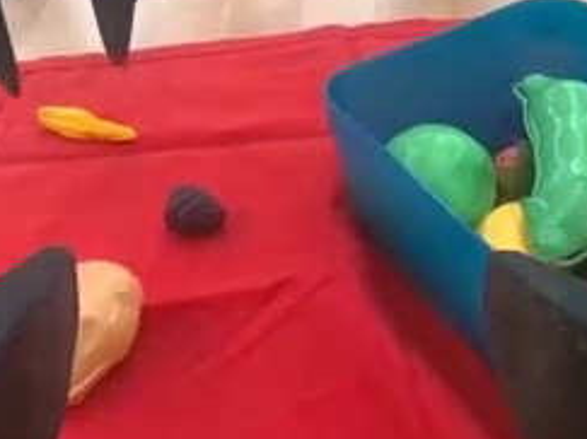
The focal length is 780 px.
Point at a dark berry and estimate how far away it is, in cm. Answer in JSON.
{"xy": [194, 211], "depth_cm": 35.3}
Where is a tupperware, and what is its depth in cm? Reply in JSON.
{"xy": [443, 235], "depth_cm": 26.3}
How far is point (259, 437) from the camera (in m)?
0.273
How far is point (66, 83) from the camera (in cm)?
48.3
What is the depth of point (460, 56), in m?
0.345
